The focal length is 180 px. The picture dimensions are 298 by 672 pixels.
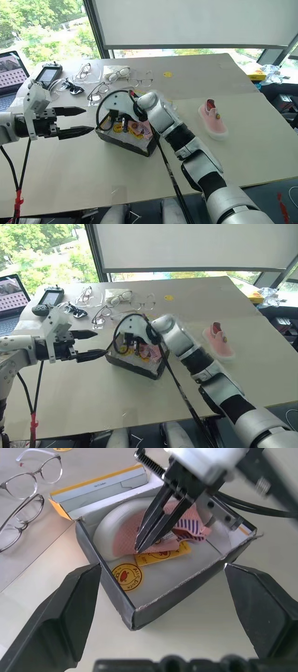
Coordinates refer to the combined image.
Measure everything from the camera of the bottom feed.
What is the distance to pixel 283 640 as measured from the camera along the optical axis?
0.06 m

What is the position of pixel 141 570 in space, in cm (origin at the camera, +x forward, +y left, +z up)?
(23.6, 1.0, -1.3)

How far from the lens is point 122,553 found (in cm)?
23.2

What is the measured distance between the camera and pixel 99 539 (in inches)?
8.40

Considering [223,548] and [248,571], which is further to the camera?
[223,548]

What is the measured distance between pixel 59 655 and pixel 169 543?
0.20m

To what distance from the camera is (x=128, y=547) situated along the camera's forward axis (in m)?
0.23

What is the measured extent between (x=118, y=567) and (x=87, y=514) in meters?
0.07

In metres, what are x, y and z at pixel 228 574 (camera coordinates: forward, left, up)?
(0.102, -0.045, -0.008)

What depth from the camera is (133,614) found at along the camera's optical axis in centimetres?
14.0

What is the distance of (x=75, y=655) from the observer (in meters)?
0.07

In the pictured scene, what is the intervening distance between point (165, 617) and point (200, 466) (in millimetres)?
153

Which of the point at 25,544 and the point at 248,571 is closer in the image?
the point at 248,571

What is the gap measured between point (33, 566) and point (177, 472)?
0.20 metres

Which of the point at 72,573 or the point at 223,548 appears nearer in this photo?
the point at 72,573

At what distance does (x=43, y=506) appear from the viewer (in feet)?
0.90

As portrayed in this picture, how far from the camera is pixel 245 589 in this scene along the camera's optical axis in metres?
0.08
